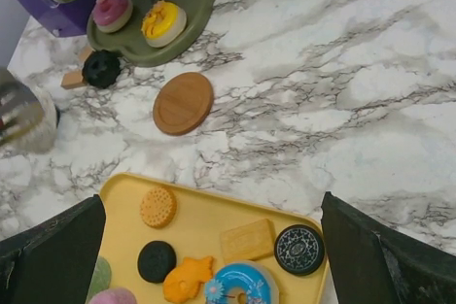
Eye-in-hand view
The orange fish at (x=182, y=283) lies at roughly 389mm from the camera.
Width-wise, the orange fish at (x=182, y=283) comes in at 31mm.
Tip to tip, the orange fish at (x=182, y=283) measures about 62mm.
